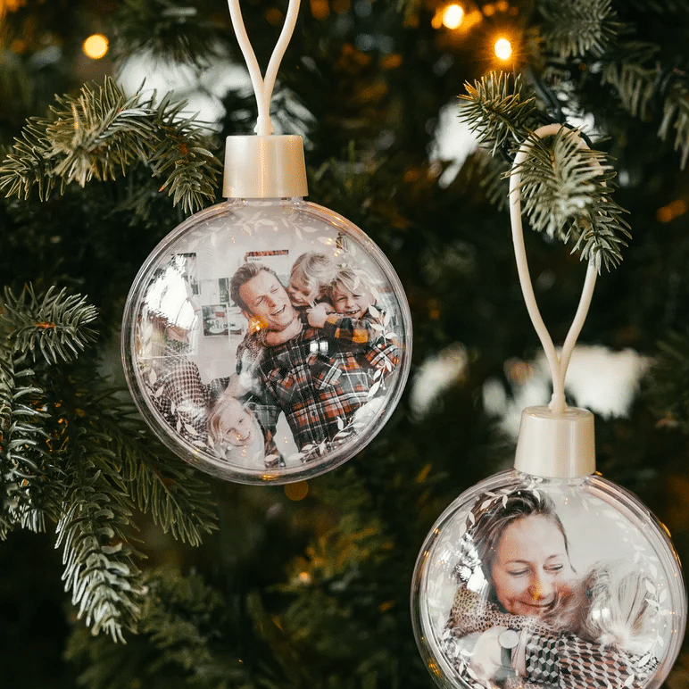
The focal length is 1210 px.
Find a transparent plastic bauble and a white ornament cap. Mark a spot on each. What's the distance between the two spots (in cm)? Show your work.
Transparent plastic bauble: at (267, 340), depth ≈ 33.0 cm
White ornament cap: at (264, 167), depth ≈ 33.7 cm
Difference in the image plane ≈ 4.9 cm
Depth difference = 33.7 − 33.0 = 0.7 cm
Distance = √(difference in the image plane² + depth difference²) = √(4.9² + 0.7²) = 4.9 cm
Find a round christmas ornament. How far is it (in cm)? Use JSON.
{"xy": [550, 577], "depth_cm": 33.9}
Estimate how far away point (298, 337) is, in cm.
33.2
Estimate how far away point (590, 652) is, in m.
0.342
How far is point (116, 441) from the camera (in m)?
0.367
